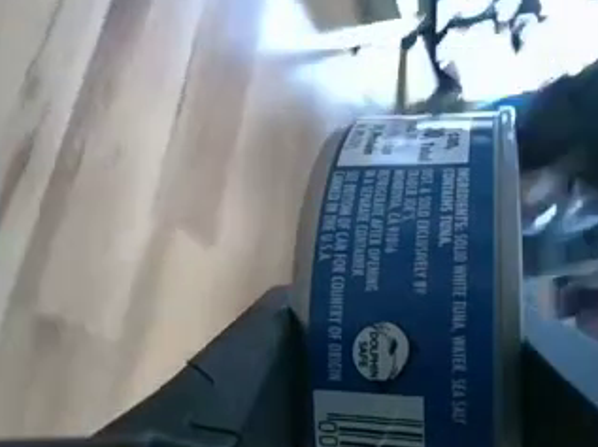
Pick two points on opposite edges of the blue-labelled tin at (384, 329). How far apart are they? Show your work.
Physical size ≈ 2.9 cm
Endpoints: (300, 329), (519, 329)
Size in the image = 519 − 300 = 219 px
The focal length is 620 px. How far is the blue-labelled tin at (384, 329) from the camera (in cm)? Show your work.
Distance from the camera = focal length × physical size / size in the image = 620 × 2.9 / 219 = 8.2 cm
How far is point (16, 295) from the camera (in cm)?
16.0
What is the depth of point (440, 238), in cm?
8.2
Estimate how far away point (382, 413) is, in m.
0.080
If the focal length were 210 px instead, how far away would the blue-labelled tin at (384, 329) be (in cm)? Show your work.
Distance from the camera = focal length × physical size / size in the image = 210 × 2.9 / 219 = 2.8 cm
